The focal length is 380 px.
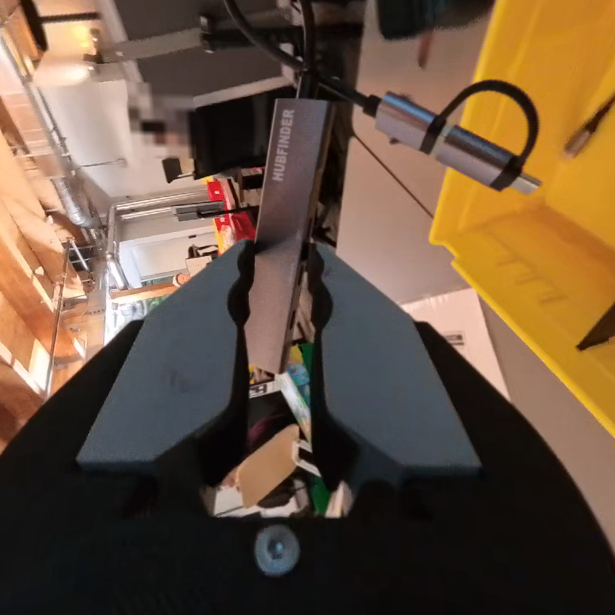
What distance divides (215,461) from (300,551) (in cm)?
2.6

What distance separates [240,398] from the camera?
0.075 m

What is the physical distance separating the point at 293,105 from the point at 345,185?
2.152ft

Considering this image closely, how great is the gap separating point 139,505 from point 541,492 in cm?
6.3

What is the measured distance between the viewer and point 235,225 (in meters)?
2.558

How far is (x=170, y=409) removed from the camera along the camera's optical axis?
72 mm

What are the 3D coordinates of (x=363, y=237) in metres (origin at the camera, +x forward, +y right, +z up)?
(0.739, 0.103, 0.139)

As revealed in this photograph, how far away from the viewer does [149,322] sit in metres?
0.092

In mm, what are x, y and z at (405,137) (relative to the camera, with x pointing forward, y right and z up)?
(141, 35, 64)

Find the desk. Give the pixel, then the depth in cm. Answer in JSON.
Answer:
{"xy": [383, 245], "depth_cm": 67.1}

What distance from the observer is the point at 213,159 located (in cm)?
200.1

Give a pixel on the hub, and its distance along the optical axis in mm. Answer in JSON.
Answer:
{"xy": [286, 215], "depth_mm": 137}

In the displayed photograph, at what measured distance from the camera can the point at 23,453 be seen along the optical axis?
6.4cm

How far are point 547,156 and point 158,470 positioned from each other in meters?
0.373

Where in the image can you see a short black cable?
(259, 6)

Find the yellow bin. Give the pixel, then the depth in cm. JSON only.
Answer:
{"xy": [482, 220], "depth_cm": 35.8}

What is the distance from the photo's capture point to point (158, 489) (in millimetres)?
63

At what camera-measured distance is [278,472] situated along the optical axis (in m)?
1.350
